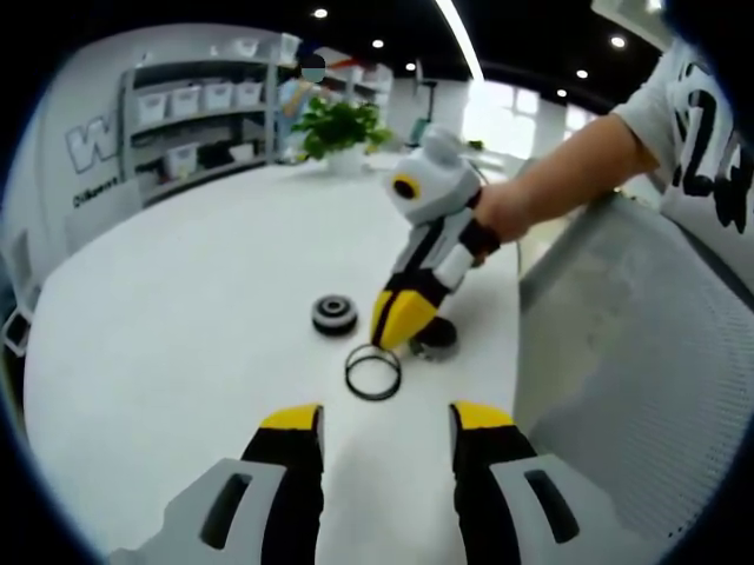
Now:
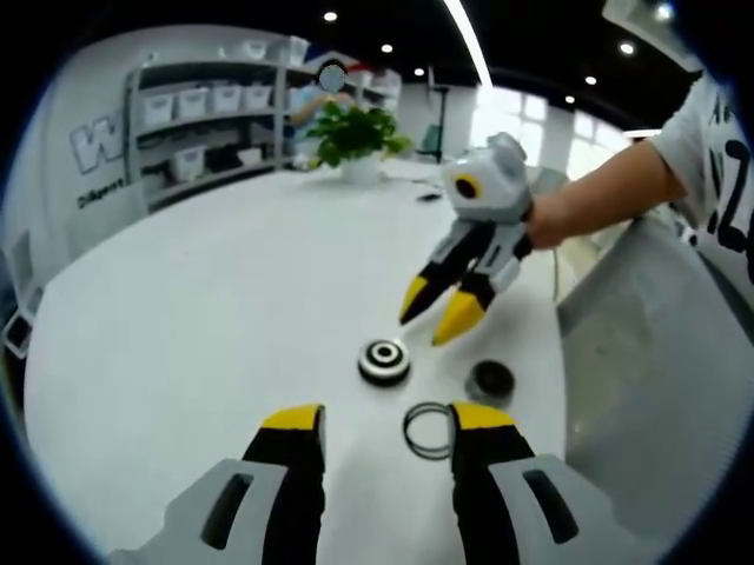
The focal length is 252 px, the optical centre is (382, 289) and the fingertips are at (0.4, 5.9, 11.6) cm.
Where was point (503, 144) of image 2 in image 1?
[434, 136]
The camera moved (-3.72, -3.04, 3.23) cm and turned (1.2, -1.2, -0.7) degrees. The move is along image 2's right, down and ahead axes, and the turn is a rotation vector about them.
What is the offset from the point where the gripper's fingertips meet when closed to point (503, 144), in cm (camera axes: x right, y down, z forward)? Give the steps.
In image 1: (434, 136)
Lens distortion: too large to triangulate
Depth ≈ 17.0 cm
Right of the camera ≈ 10.3 cm
Down from the camera ≈ -12.4 cm
From the fingertips = (right, down, depth) − fingertips = (10.3, -12.4, 17.0) − (0.4, 5.9, 11.6) = (9.9, -18.3, 5.4) cm
Would closing now pinch that exact spot? no
